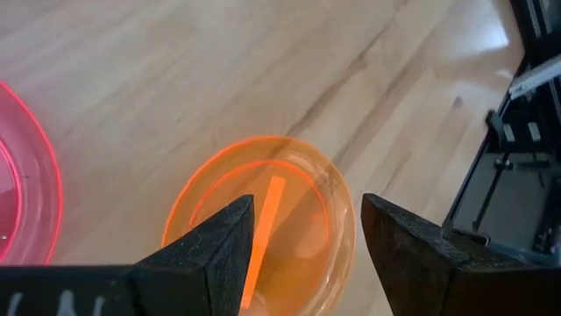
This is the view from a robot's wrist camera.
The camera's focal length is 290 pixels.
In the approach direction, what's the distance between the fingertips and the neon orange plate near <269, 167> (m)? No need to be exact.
Looking down the gripper's axis, the fingertips are behind the neon orange plate near <269, 167> by 0.10 m.
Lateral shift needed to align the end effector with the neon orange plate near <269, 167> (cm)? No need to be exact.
The TCP must translate sideways to align with the neon orange plate near <269, 167>, by 2 cm to the left.
